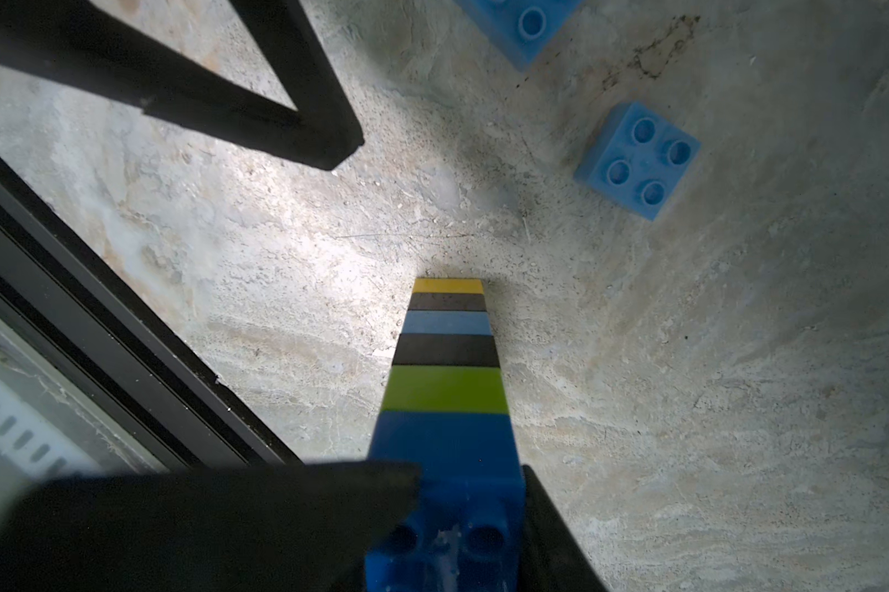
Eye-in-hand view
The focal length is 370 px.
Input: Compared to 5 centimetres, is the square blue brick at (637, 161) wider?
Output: No.
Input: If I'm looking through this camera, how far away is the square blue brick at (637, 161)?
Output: It's roughly 145 millimetres from the lens.
